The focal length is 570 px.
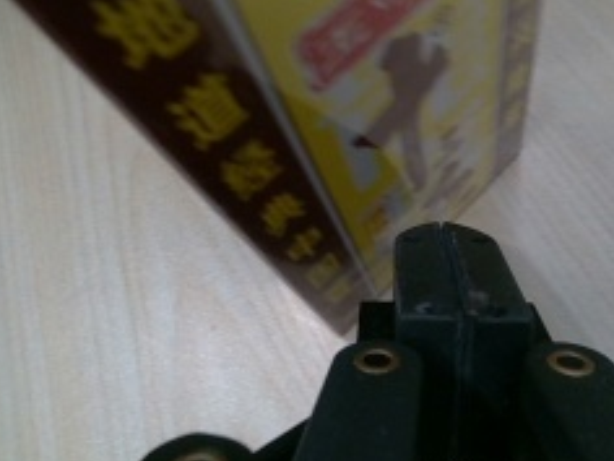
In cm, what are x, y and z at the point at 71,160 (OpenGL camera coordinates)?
(-6.4, 2.0, -16.6)

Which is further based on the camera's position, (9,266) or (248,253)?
(9,266)

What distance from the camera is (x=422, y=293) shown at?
76 mm

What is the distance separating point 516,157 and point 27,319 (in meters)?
0.123

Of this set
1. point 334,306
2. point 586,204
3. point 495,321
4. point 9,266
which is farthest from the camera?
point 9,266

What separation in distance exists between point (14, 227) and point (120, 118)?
0.040 meters

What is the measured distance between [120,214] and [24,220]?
0.095ft

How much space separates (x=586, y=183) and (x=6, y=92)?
0.172 m

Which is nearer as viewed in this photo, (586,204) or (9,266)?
(586,204)

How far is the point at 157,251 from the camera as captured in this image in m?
0.143

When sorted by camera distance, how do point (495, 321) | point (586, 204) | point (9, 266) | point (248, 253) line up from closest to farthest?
point (495, 321), point (586, 204), point (248, 253), point (9, 266)

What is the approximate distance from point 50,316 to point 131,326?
2.3 centimetres

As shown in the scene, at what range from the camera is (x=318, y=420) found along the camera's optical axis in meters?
0.060

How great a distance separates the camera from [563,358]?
0.066 meters

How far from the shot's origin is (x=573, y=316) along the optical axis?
0.346ft

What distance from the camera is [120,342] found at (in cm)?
13.5

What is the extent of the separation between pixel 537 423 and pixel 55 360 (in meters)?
0.114

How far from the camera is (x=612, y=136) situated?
11.9 centimetres

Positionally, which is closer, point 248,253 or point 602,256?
point 602,256

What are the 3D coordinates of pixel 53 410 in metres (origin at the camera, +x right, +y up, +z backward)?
(-0.055, -0.040, -0.133)

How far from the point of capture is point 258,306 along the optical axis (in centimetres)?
12.8

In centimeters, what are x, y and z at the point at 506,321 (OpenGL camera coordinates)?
(2.5, -1.2, -6.9)

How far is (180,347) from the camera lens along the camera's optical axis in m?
0.130
